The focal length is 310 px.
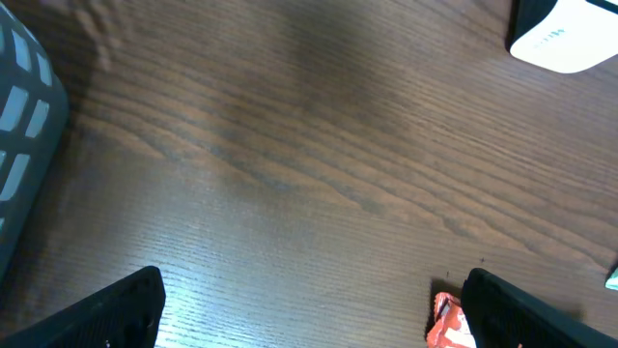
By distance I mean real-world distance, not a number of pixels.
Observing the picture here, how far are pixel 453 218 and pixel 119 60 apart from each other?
1.001 feet

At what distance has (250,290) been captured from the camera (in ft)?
0.796

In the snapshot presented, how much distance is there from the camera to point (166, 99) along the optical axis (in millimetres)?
237

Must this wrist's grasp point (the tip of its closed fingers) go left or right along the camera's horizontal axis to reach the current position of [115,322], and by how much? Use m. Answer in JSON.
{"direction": "left", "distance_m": 0.047}

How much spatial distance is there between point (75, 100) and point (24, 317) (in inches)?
5.98

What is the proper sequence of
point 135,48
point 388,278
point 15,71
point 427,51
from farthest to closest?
point 427,51, point 388,278, point 135,48, point 15,71

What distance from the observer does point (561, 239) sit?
0.311 metres

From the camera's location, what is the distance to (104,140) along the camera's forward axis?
226mm

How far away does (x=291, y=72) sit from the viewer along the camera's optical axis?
26.1cm

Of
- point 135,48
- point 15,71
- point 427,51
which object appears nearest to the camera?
point 15,71

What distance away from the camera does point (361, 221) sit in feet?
0.873

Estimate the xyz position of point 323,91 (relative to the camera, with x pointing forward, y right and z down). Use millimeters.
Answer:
(266, 9, -70)

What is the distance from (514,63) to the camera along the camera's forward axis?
1.023 ft

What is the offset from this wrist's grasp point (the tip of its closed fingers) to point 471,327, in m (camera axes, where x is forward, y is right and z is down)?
(-0.004, 0.048, 0.011)

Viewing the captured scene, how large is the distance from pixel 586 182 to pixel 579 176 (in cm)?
1.1

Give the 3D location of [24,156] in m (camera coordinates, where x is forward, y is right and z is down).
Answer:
(0.171, -0.158, -0.010)

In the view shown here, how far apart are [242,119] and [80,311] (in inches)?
7.75

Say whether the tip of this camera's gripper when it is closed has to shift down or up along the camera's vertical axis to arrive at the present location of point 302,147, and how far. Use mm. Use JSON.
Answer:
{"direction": "up", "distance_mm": 56}

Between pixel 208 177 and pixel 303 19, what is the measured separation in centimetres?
15.4

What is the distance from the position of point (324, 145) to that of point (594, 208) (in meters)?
0.295

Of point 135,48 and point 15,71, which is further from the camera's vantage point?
point 135,48

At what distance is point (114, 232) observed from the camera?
0.224 metres

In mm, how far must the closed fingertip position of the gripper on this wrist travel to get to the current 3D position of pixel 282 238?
158

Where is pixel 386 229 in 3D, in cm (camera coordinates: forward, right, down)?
(27.1, 6.4, 4.7)

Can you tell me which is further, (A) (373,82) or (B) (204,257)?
(A) (373,82)

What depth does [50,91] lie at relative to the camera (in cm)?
18.4

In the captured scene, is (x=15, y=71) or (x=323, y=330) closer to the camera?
(x=15, y=71)
